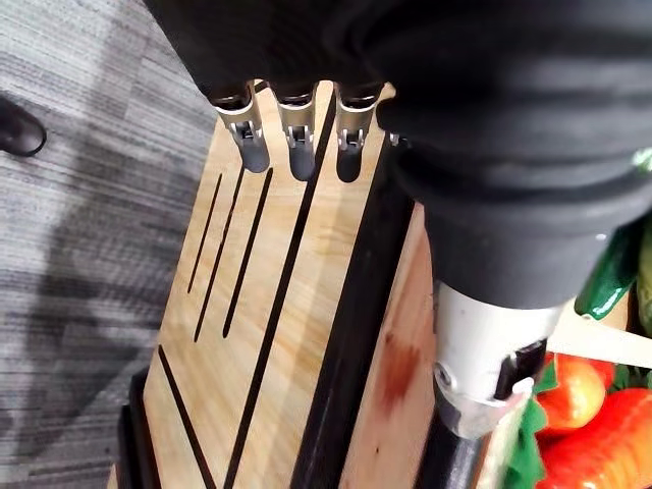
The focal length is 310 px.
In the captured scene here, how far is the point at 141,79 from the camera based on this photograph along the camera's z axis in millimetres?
546

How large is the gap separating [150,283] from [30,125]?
309 mm

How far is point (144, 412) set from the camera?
0.53 meters

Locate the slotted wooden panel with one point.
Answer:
(296, 335)

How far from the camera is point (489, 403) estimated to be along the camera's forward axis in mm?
84

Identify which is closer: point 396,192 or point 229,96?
point 229,96

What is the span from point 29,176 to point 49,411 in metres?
0.41

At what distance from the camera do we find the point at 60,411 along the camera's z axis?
21.82 inches

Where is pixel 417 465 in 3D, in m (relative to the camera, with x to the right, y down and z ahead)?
(0.036, 0.093, 0.135)

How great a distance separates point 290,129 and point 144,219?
21.59 inches

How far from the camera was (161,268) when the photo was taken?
24.10 inches

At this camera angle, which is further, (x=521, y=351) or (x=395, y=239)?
(x=395, y=239)

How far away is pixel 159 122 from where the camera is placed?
57.2 cm

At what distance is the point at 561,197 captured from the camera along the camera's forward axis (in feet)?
0.17

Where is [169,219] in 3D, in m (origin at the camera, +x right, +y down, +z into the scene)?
(-0.325, -0.067, 0.606)

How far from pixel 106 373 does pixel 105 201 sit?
325mm

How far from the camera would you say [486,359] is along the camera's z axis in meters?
0.08
